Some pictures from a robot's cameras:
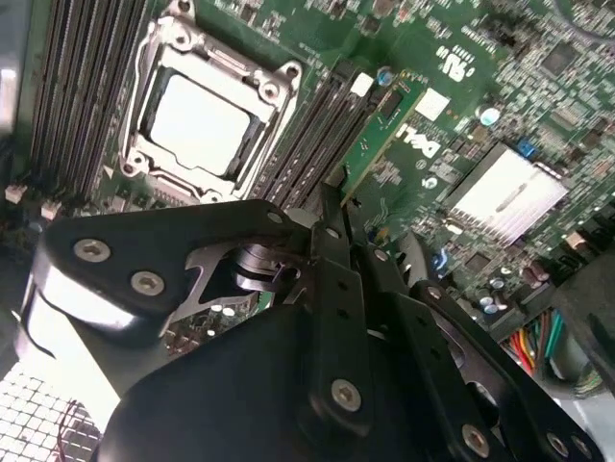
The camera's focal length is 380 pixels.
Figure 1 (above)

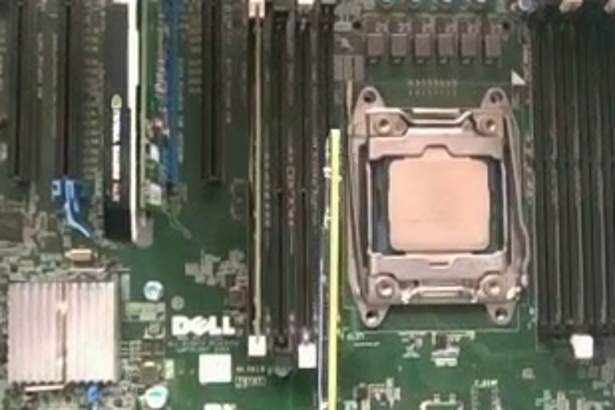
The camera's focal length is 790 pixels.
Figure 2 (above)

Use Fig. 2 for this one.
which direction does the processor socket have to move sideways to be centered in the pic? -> left
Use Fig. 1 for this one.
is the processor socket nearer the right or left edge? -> left
